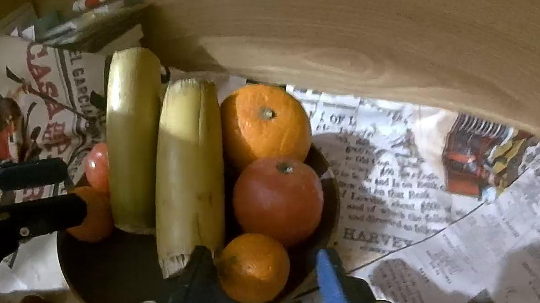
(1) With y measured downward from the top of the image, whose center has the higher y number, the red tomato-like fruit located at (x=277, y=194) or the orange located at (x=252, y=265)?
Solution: the orange
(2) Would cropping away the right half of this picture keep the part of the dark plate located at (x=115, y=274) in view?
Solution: yes
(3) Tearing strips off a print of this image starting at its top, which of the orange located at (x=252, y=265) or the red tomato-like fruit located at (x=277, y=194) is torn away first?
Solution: the red tomato-like fruit
